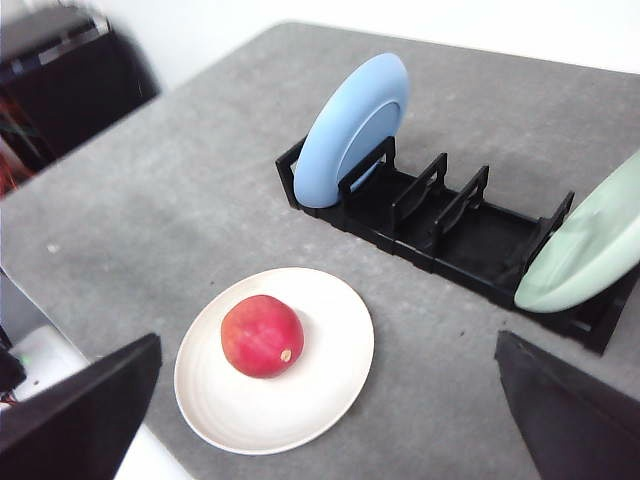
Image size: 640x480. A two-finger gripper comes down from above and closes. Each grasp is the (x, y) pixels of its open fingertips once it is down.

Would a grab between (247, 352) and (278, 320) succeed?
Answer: No

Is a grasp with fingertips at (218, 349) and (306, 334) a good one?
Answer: Yes

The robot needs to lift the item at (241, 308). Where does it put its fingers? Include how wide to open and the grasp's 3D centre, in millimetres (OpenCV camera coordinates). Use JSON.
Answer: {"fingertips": [[230, 372], [293, 303]], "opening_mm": 90, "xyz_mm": [-64, 96, 444]}

